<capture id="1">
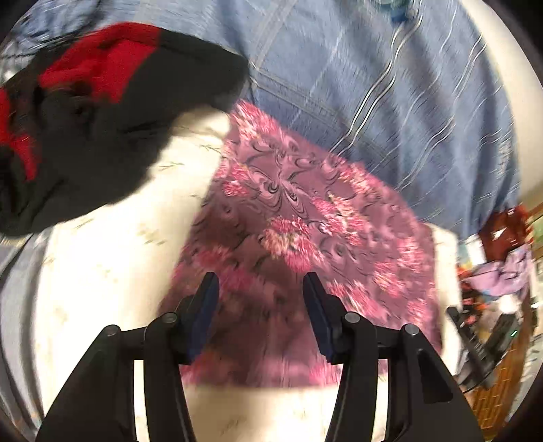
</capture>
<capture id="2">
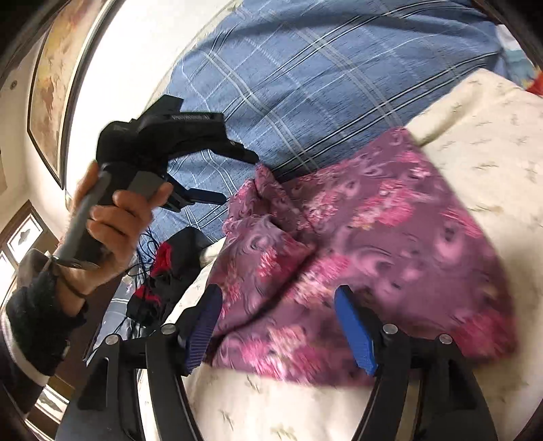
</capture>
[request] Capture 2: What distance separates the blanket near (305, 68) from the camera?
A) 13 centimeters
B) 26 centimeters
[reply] B
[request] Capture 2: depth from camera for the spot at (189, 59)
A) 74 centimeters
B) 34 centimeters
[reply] B
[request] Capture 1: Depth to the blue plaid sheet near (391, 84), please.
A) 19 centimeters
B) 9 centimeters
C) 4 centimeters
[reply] A
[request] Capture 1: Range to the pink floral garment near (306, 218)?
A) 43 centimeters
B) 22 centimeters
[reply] B
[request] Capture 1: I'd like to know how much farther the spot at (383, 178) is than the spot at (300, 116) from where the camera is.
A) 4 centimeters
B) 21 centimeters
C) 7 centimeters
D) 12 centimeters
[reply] C
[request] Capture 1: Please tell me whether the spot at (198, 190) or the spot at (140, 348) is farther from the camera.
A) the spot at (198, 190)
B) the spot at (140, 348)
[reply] A
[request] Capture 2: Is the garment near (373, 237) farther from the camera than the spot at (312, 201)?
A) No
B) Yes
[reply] A
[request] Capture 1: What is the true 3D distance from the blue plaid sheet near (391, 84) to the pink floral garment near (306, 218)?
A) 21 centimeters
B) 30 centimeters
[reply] A
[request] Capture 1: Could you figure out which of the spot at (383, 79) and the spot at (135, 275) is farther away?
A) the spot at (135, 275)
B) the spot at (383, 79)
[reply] B
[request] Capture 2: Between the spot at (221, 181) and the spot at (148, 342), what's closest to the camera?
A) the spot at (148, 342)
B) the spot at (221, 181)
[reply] A
